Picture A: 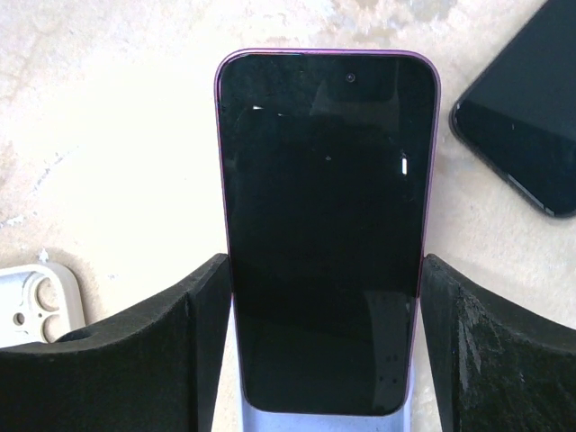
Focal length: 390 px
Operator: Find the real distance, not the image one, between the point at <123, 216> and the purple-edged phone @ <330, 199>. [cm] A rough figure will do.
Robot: ~11 cm
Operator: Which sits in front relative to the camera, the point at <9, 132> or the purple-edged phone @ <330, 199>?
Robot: the purple-edged phone @ <330, 199>
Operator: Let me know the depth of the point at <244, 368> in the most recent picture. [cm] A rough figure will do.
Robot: ~16 cm
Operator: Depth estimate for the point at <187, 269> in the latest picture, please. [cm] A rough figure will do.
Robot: ~19 cm
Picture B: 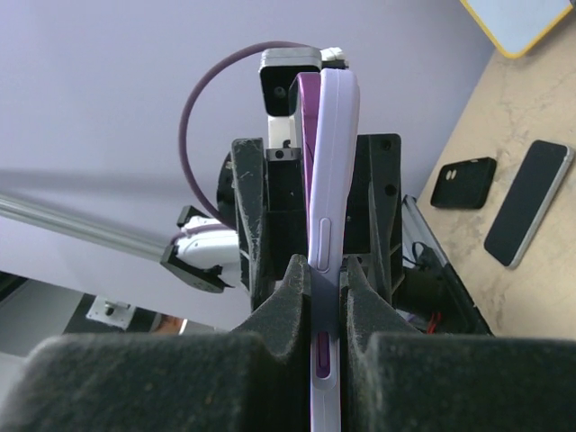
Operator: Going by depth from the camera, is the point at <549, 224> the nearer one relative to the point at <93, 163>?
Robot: yep
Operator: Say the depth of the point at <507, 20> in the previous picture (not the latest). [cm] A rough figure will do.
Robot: ~16 cm
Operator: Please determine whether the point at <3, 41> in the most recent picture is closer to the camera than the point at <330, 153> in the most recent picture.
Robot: nope
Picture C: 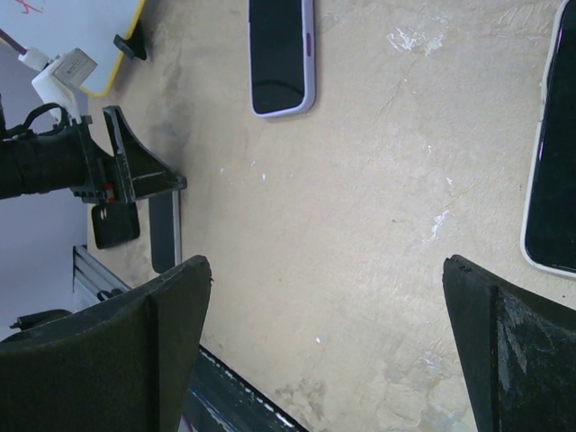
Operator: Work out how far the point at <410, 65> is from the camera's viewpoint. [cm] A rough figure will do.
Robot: ~27 cm
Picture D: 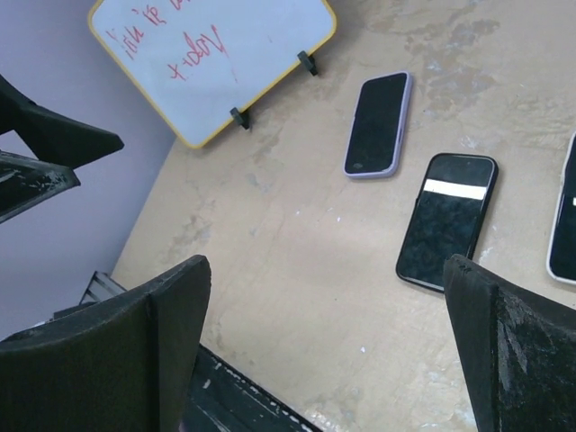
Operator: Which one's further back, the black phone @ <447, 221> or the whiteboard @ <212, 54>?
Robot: the whiteboard
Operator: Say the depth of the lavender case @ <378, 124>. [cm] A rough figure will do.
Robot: ~50 cm
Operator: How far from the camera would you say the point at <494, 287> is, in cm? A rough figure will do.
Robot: ~10 cm
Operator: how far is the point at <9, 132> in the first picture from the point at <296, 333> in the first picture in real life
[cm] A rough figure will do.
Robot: ~16 cm
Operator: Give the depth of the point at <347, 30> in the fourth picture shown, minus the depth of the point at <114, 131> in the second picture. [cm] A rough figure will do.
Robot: -15 cm
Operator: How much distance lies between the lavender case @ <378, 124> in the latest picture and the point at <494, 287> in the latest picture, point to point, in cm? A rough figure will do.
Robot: ~43 cm
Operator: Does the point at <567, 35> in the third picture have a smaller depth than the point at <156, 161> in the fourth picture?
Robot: yep
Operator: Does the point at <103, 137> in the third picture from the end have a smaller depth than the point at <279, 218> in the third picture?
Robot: nope
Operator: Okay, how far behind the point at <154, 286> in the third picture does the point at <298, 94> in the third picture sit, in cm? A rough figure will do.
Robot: ~22 cm
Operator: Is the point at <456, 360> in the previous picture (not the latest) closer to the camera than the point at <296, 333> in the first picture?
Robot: nope
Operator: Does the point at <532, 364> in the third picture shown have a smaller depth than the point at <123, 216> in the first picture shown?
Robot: yep
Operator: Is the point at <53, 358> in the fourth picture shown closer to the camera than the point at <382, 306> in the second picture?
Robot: yep
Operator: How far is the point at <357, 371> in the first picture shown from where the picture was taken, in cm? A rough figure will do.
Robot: ~15 cm
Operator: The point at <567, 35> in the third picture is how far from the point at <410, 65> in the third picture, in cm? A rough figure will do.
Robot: ~10 cm
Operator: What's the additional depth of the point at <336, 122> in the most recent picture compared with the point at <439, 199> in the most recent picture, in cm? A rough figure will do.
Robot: ~16 cm
